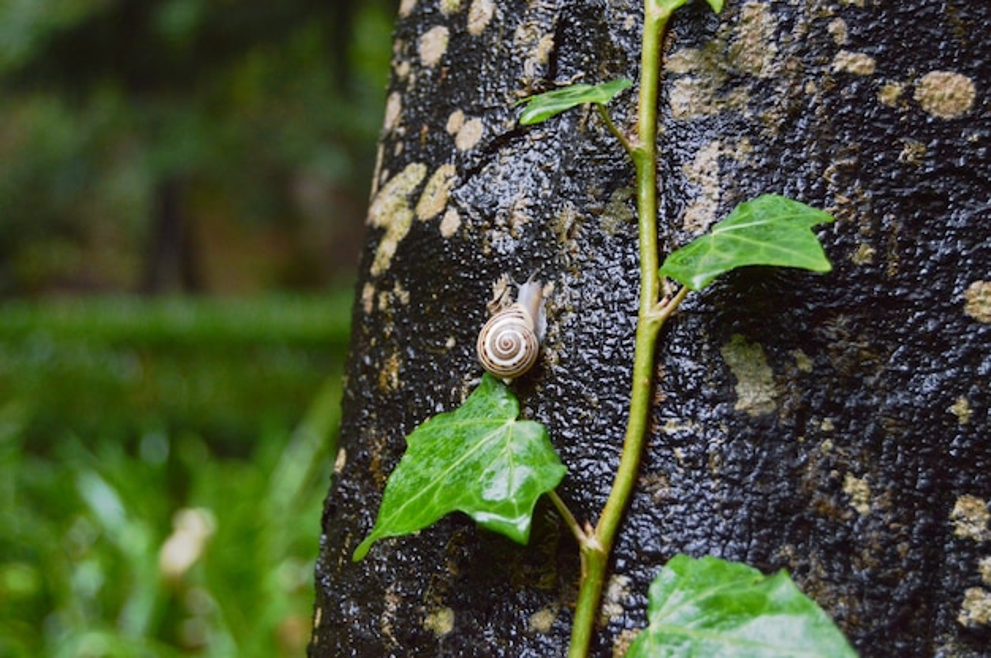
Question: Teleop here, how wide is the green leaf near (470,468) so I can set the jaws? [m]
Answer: 0.038 m

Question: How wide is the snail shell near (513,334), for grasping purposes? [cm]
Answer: 1.5 cm

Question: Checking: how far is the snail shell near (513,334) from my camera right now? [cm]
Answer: 36.1 cm

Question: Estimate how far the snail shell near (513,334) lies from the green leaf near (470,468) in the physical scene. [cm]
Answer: 3.9 cm

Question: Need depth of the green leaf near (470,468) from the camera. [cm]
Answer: 34.5 cm

